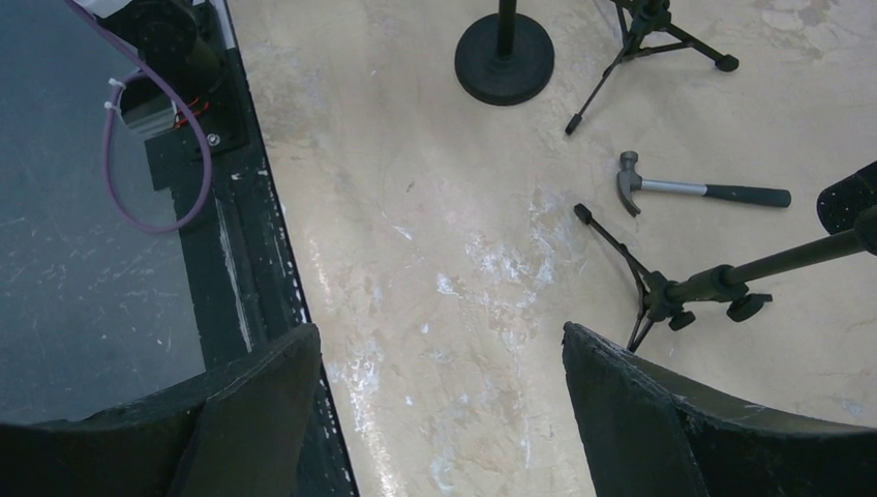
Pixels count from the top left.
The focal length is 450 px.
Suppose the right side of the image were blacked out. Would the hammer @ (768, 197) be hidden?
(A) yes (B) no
A
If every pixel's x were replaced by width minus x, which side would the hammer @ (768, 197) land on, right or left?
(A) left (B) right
A
